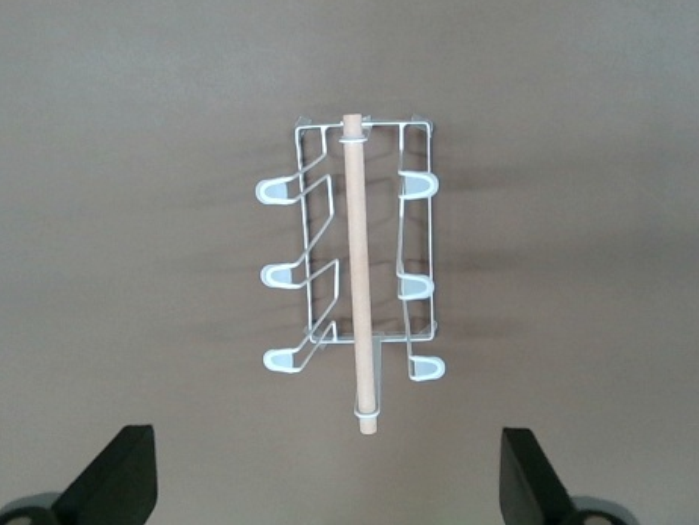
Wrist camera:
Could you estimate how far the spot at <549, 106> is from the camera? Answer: 56 cm
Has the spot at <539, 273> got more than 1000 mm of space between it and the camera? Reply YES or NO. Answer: NO
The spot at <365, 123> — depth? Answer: 57 cm
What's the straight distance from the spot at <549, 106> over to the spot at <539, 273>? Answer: 17 cm
